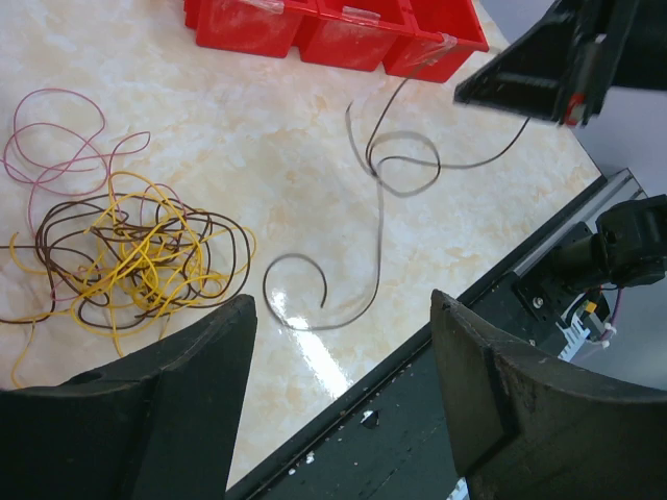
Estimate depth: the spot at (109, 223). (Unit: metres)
0.339 metres
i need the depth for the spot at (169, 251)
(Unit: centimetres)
32.2 centimetres
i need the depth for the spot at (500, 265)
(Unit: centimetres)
51.3 centimetres
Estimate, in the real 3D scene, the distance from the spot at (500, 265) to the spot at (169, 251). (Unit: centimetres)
39.0 centimetres
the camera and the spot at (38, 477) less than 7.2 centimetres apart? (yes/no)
yes
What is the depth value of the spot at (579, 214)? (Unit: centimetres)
61.5 centimetres
